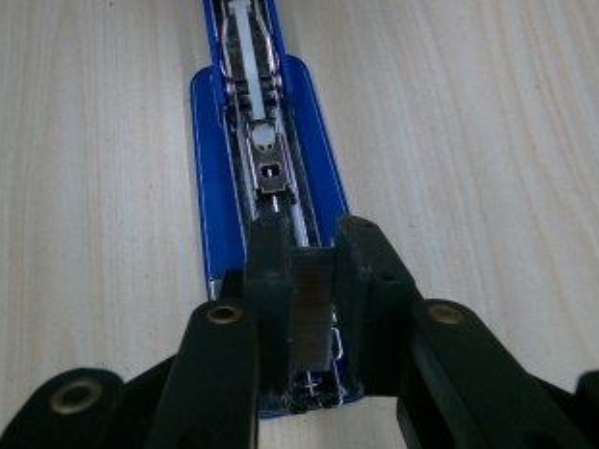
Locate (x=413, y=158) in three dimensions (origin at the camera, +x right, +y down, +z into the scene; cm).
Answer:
(4.6, -2.7, 17.3)

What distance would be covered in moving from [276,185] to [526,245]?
0.103 metres

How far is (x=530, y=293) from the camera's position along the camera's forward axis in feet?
0.539

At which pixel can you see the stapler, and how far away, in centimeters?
(214,174), 15.5 centimeters

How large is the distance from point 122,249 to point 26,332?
1.80 inches

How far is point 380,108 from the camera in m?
0.177

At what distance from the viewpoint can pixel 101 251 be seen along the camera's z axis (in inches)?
6.18

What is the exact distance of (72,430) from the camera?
0.049m

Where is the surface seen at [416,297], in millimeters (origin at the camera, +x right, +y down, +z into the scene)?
(21, 13, 76)

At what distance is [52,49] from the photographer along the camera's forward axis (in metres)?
0.174

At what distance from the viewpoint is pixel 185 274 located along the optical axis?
15.7cm

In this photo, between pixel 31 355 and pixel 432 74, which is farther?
pixel 432 74

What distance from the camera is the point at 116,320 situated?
5.98 inches

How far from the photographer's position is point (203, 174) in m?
0.156

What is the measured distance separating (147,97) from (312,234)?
9.4 cm

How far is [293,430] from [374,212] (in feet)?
0.281

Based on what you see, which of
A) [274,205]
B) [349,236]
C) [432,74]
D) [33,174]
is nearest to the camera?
[349,236]

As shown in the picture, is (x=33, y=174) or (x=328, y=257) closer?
(x=328, y=257)
